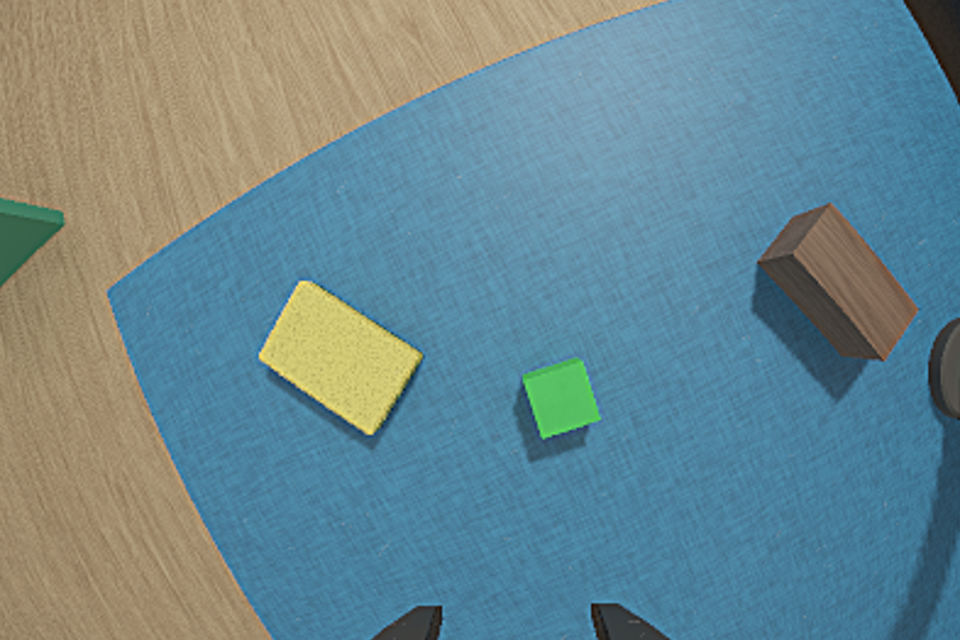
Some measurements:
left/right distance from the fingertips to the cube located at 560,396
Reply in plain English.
Should be 0.029m to the right.
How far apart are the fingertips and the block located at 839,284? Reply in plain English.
Around 0.306m, I'd say.
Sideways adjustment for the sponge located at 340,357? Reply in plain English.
About 0.115m to the left, I think.
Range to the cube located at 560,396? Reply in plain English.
The cube located at 560,396 sits about 0.345m away.
